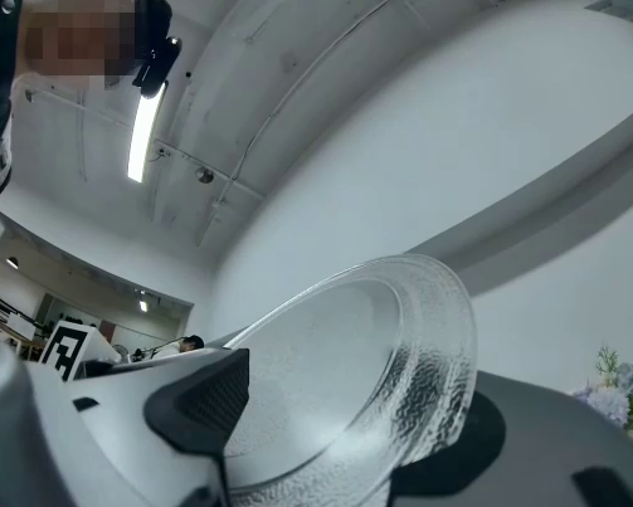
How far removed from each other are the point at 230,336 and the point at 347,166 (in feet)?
4.94

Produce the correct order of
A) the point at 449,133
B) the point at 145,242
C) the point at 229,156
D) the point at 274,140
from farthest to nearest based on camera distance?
the point at 145,242, the point at 229,156, the point at 274,140, the point at 449,133

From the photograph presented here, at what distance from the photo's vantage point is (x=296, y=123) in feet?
5.14

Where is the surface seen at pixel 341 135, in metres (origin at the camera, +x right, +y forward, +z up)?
(0.181, 1.257, 0.859)

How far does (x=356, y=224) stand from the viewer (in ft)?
2.45

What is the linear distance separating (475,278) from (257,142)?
196.7 cm

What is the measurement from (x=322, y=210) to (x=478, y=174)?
2.361 ft

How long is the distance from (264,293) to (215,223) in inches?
74.92

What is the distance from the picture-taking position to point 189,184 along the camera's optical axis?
7.013 ft

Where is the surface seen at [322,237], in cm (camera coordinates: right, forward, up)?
(3.0, 89.9, 7.8)

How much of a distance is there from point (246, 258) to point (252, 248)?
123mm

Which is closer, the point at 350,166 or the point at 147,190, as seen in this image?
the point at 350,166

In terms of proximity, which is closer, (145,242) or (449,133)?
(449,133)

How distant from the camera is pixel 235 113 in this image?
159.4 cm

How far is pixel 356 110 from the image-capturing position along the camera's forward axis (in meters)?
1.27

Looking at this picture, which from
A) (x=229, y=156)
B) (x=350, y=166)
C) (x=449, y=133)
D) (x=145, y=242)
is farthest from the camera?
(x=145, y=242)

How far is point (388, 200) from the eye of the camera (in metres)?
0.67

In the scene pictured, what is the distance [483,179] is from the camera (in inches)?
16.03

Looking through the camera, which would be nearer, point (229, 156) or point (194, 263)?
point (229, 156)

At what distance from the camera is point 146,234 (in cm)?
238.6

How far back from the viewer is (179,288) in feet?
7.99

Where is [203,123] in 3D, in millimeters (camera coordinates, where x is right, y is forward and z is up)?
(-1180, 1613, 1374)

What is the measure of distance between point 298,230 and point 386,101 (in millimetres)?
998
